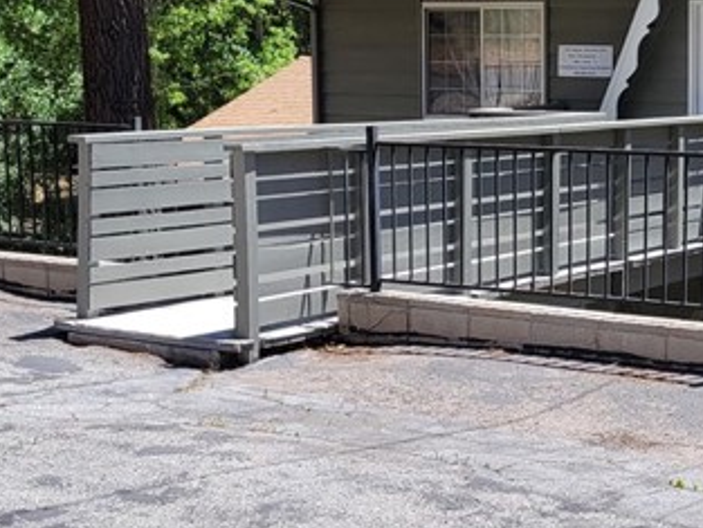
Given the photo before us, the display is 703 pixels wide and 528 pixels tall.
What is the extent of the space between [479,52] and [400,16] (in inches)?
44.0

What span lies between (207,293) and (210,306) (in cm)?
35

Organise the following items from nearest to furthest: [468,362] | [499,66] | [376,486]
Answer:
[376,486] < [468,362] < [499,66]

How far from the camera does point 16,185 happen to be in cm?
1413

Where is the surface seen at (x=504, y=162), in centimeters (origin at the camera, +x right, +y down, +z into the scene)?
(116, -76, 1241)

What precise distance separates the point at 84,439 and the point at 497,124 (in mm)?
5678

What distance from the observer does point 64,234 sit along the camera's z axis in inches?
536

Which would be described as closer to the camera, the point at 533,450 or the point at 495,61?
the point at 533,450

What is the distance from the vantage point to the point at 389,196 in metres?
11.1

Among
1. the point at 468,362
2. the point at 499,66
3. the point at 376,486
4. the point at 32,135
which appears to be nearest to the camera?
the point at 376,486

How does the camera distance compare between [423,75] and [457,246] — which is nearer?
[457,246]

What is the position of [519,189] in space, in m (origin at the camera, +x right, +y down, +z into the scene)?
(1.25, -0.55, 12.17)

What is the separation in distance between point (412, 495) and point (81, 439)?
204 cm

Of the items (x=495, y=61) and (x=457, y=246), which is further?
(x=495, y=61)

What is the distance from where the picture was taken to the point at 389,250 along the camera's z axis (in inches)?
443

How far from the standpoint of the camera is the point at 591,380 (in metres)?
9.52

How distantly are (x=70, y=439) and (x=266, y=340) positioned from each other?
2.29 metres

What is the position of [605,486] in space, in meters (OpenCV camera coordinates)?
(1.14, 1.00, 7.35)

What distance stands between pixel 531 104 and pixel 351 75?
2.57 m

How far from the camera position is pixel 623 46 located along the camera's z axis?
16578 millimetres

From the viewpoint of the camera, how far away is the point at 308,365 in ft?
33.8

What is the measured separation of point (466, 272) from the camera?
11.5 metres

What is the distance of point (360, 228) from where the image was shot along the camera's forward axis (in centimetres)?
1119
